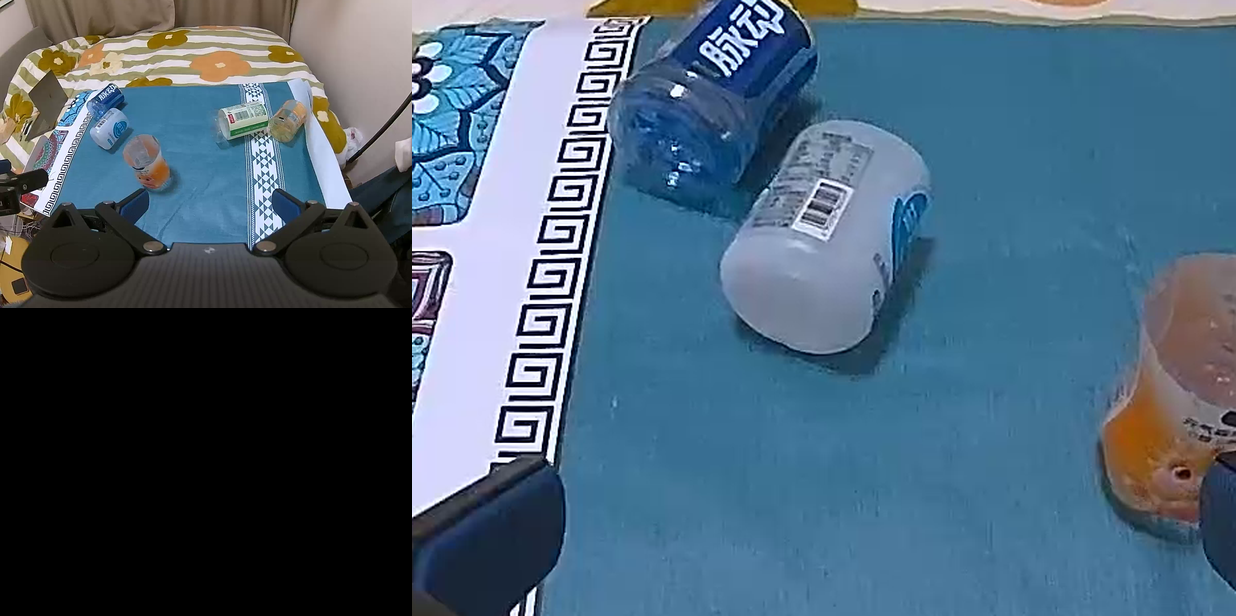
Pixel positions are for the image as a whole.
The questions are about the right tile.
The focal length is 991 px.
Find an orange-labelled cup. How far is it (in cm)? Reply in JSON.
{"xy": [1214, 381], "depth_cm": 27.6}
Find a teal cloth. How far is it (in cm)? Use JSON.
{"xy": [982, 248], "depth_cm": 42.2}
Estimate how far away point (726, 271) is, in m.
0.36
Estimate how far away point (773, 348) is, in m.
0.39
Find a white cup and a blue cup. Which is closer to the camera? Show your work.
White cup: at (829, 235), depth: about 34.6 cm
Blue cup: at (710, 97), depth: about 39.8 cm
Comparison: 34.6 < 39.8
Answer: white cup
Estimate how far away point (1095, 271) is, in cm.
41.6
